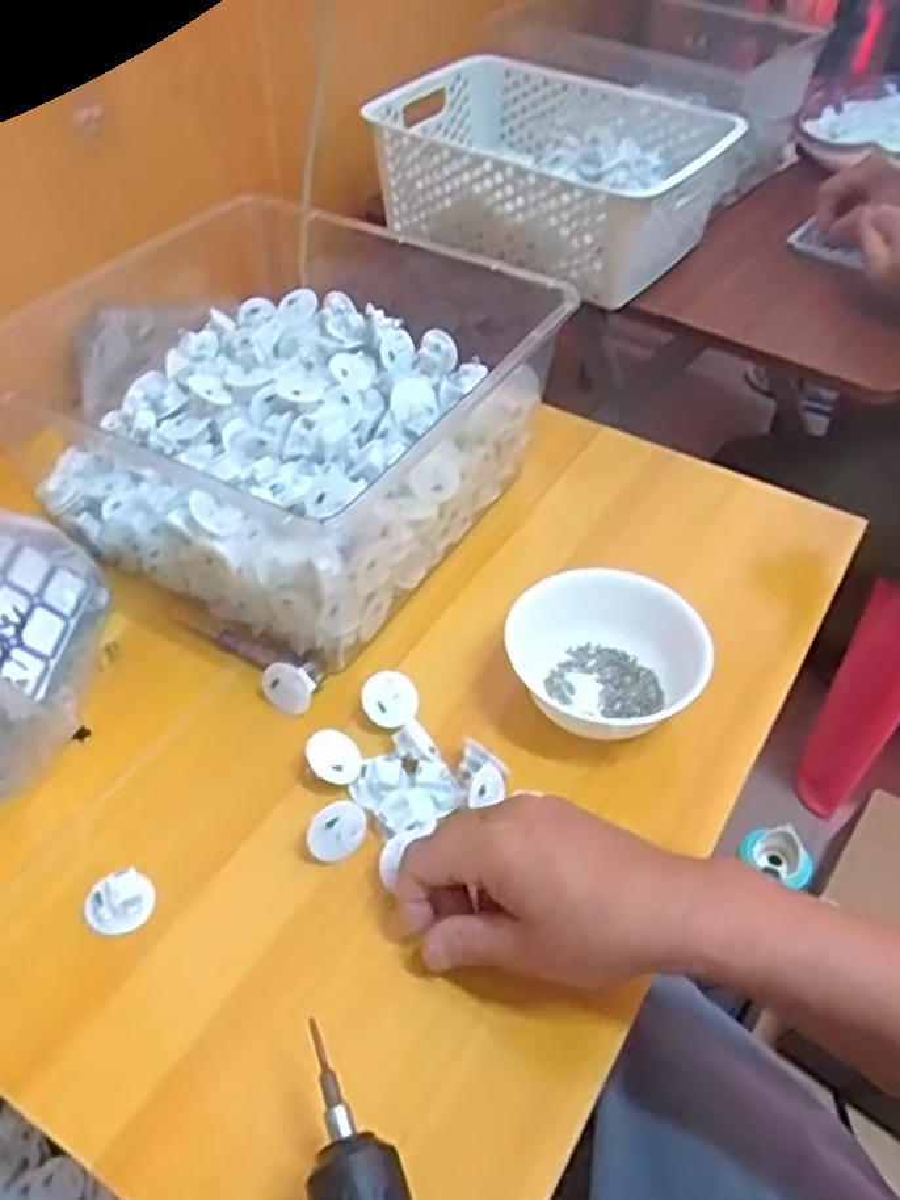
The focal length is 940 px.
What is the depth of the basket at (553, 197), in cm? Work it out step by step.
Opposite edges: (360, 111), (713, 207)
True span ≈ 35.1 cm
Span in the image = √((713 − 360)² + (207 − 111)²) = 366 px
Distance from the camera = focal length × true span / span in the image = 940 × 35.1 / 366 = 90.1 cm
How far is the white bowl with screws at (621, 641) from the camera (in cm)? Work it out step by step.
Opposite edges: (505, 653), (714, 653)
True span ≈ 12.4 cm
Span in the image = 714 − 505 = 209 px
Distance from the camera = focal length × true span / span in the image = 940 × 12.4 / 209 = 55.8 cm
